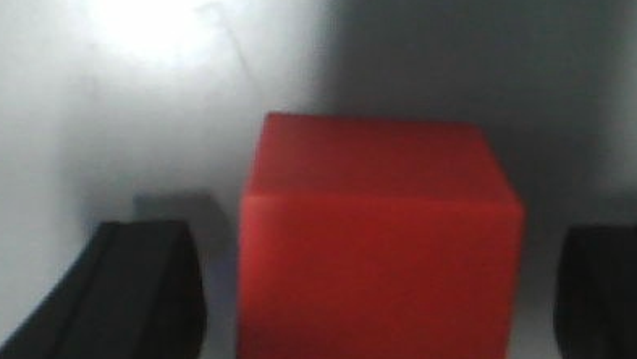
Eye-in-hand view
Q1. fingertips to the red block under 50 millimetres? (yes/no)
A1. yes

